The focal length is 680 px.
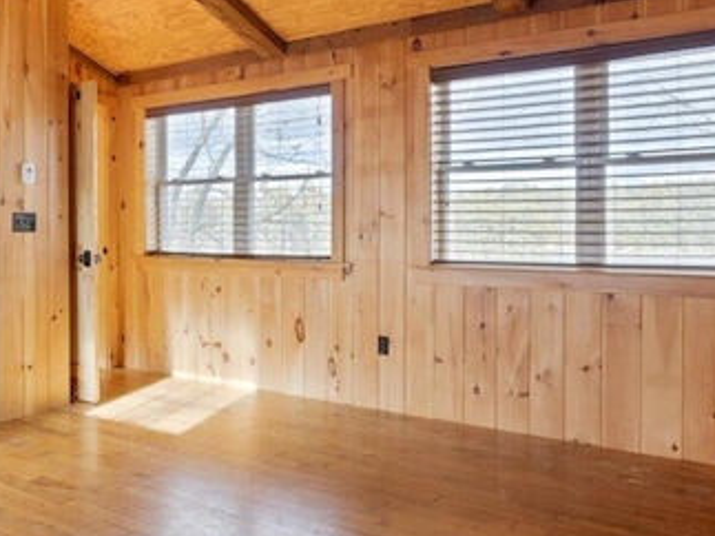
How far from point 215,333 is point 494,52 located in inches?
105

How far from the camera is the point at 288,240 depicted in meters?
4.65

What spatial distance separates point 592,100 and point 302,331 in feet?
7.21

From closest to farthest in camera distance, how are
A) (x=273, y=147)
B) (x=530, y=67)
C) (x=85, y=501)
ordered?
(x=85, y=501)
(x=530, y=67)
(x=273, y=147)

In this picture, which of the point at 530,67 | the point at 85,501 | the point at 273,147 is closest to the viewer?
the point at 85,501

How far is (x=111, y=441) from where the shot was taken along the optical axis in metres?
3.50

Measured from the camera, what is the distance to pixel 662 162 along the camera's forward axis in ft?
11.8

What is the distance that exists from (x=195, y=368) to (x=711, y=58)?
3.68 metres

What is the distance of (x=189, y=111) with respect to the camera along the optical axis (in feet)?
16.0

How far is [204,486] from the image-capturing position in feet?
9.80

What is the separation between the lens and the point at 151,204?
513cm

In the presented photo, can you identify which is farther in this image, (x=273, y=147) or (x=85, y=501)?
(x=273, y=147)

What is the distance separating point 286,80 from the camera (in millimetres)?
4474

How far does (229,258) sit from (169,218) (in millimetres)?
673

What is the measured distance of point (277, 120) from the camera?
4.60 meters

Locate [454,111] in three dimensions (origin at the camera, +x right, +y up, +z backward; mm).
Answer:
(543, 919, -4062)

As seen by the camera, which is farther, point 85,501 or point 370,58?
point 370,58

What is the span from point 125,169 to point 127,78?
0.72 meters

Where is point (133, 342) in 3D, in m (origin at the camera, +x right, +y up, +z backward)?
(-1.79, -0.59, -5.24)

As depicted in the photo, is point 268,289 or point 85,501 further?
point 268,289

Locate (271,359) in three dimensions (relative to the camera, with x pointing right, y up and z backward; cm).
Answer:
(-62, -63, -470)

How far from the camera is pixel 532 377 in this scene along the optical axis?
3925 mm

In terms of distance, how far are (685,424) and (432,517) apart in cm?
152
